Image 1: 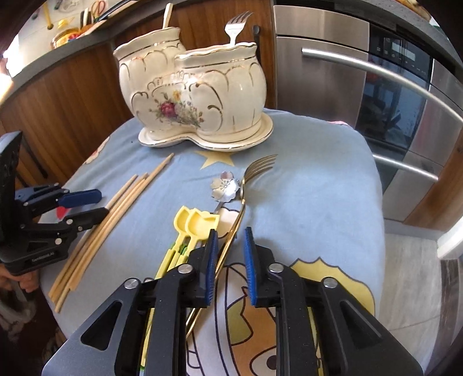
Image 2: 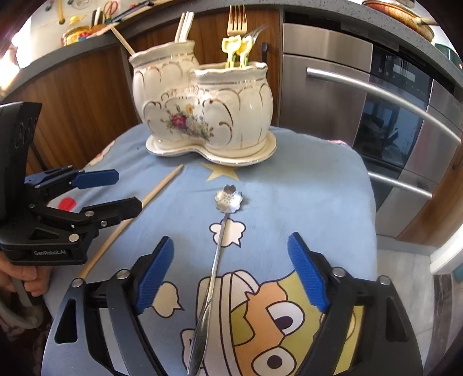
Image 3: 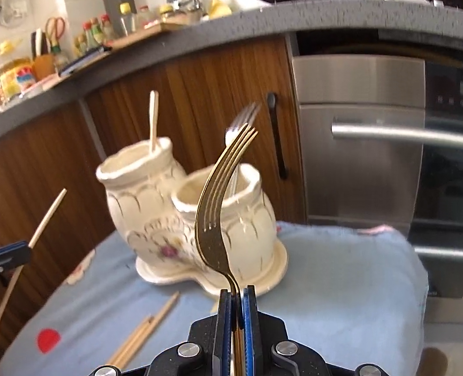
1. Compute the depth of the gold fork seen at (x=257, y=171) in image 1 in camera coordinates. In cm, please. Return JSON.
{"value_cm": 17.7}
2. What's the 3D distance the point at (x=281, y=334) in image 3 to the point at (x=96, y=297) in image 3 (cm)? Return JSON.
{"value_cm": 30.1}
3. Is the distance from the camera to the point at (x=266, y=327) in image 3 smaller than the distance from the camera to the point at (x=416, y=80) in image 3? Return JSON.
{"value": true}
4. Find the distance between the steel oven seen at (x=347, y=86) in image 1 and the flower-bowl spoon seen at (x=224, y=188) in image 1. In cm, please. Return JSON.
{"value_cm": 36.3}
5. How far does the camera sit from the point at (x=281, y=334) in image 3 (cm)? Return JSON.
{"value_cm": 8.3}
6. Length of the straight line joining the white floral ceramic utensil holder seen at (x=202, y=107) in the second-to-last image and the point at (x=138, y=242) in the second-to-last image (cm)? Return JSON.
{"value_cm": 14.2}
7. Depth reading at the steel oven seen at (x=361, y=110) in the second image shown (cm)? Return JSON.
{"value_cm": 29.9}
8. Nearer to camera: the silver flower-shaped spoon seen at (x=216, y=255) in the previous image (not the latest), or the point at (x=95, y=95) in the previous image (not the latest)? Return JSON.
{"value": "silver flower-shaped spoon seen at (x=216, y=255) in the previous image (not the latest)"}
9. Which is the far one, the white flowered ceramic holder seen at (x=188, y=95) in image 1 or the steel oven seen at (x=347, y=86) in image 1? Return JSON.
{"value": "steel oven"}
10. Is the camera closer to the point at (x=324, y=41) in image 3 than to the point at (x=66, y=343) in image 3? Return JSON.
{"value": false}
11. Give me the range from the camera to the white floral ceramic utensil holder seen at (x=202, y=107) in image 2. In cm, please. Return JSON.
{"value_cm": 15.4}
